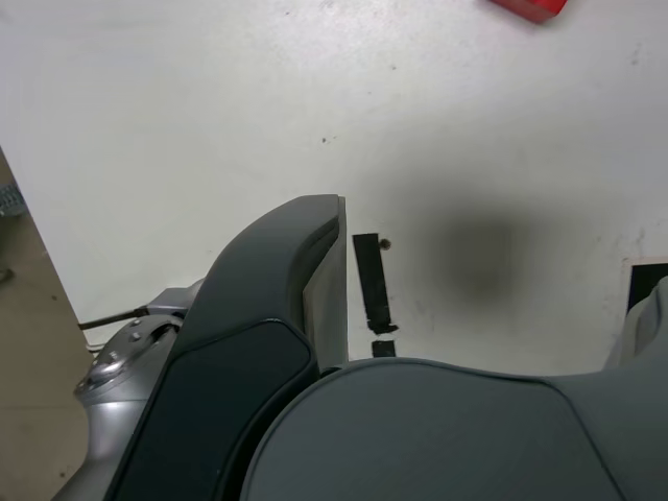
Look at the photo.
Query: What's the range from the camera to the spot at pixel (135, 204)?
Result: 32 cm.
Query: How far is the spot at pixel (295, 174) from me, looking through this camera?
Result: 29 cm.
Query: Find the depth of the spot at pixel (505, 18).
Result: 23 cm.
Query: distance from camera to the spot at pixel (160, 116)?
Result: 29 cm.
Query: How far away from the viewer does the spot at pixel (200, 396) sit?
Result: 7 cm.
